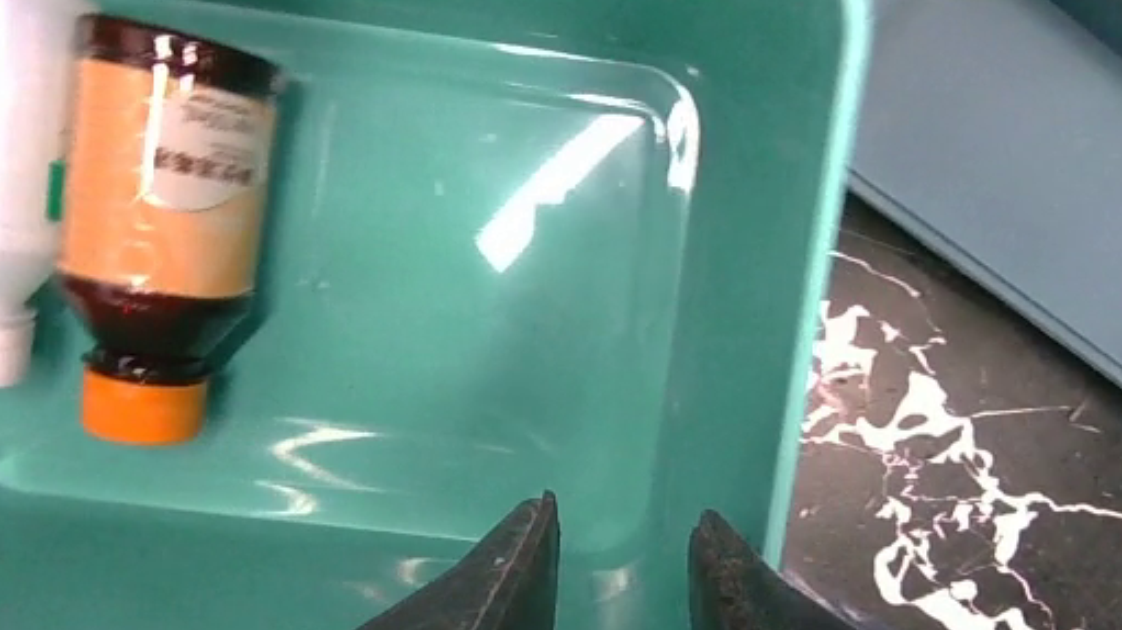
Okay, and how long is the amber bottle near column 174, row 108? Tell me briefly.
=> Somewhere around 3.8 in.
